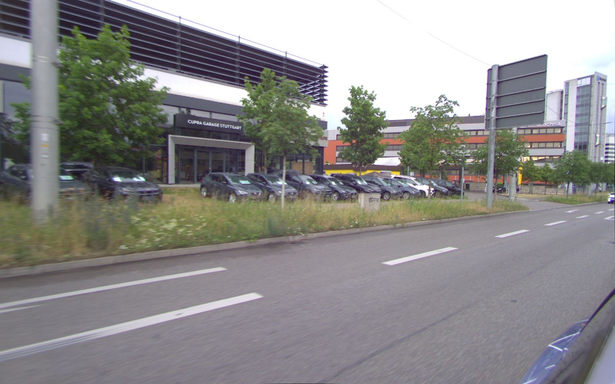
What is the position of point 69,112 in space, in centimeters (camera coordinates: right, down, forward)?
(-1019, -320, 1384)

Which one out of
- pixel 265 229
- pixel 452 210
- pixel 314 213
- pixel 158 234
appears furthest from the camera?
pixel 452 210

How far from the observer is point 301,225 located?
976 centimetres

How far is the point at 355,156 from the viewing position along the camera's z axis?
88.6 feet

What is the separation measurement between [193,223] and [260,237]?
1713 millimetres

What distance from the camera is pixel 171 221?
7541 millimetres

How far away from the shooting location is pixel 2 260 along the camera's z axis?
17.7ft

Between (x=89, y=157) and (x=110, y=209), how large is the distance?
828 cm

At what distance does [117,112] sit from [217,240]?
12.3 m

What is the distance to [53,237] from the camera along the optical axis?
6.19 meters

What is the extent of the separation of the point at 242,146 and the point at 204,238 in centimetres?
2158

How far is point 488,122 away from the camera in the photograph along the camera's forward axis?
2039 cm

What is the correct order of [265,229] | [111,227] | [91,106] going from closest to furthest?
1. [111,227]
2. [265,229]
3. [91,106]

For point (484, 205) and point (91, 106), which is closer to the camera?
point (91, 106)

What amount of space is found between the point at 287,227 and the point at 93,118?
10.7 meters

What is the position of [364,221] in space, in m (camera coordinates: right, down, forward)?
(2.27, 1.16, 11.67)

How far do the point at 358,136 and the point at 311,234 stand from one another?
21.3 meters

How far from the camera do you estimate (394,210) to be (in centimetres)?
1411

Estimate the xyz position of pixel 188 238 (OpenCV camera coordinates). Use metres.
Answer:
(-2.70, 1.14, 7.47)

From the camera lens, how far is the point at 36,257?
5.61m

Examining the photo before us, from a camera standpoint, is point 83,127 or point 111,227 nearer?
point 111,227

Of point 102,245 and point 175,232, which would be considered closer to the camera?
point 102,245

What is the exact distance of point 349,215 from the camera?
11.3m
